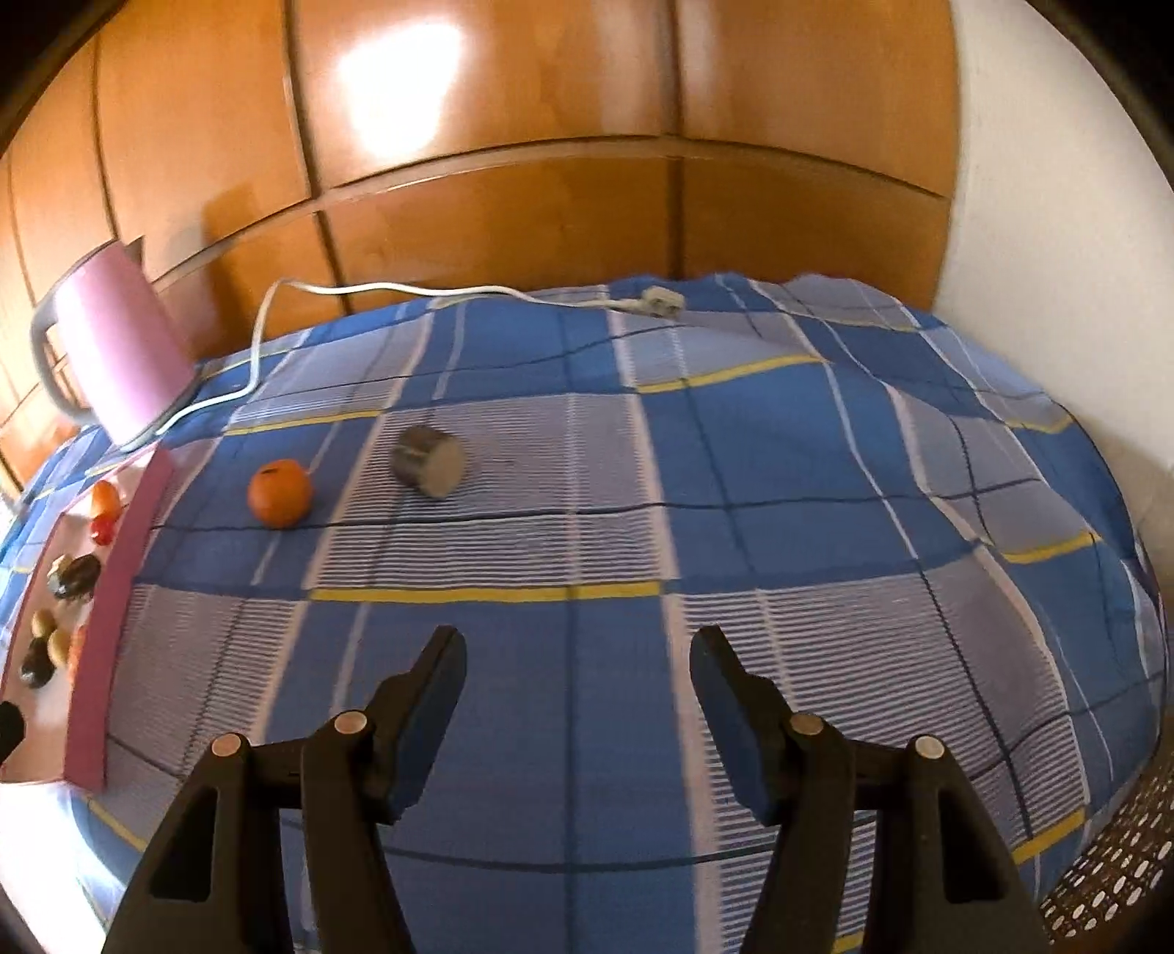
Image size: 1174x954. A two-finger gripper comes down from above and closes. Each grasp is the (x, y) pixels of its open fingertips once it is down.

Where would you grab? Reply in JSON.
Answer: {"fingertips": [[233, 538], [339, 465]]}

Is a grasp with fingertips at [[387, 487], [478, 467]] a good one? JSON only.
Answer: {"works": true}

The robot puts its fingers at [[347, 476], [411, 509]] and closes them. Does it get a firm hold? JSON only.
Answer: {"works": false, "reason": "slips"}

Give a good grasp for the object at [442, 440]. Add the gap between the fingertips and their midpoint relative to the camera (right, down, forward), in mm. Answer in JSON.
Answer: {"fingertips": [[379, 495], [484, 456]], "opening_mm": 60, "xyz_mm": [-77, -19, 228]}

